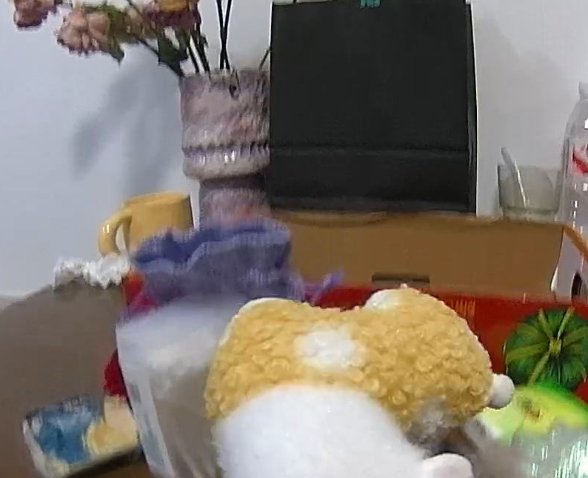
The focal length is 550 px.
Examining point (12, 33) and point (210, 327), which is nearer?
point (210, 327)

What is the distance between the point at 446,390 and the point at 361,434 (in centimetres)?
4.1

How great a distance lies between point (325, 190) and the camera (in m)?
0.688

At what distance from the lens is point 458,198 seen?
619mm

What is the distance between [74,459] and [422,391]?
20.0 cm

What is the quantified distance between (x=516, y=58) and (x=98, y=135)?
0.705 meters

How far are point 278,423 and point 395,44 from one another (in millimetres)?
579

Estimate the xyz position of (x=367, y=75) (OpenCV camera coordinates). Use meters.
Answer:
(0.084, -0.199, 0.641)

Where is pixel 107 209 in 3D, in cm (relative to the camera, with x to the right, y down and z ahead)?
(-34.4, -6.6, 98.6)

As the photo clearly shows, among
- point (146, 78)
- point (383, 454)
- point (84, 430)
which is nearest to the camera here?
point (383, 454)

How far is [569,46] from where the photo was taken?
2.057 feet

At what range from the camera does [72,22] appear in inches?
24.65

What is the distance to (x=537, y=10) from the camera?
24.91 inches

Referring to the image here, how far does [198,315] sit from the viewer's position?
25.6 cm

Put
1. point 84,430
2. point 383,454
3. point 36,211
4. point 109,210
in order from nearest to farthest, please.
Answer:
point 383,454 < point 84,430 < point 109,210 < point 36,211

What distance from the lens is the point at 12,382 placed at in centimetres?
38.9

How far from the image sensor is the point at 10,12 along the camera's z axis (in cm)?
98.6

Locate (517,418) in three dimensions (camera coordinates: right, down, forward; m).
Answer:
(0.115, 0.089, 0.255)

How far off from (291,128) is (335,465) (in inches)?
24.03

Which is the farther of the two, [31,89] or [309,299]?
[31,89]

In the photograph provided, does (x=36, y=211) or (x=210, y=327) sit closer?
(x=210, y=327)

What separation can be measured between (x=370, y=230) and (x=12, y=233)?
90.2 cm

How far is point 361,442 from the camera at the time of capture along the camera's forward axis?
11.7cm
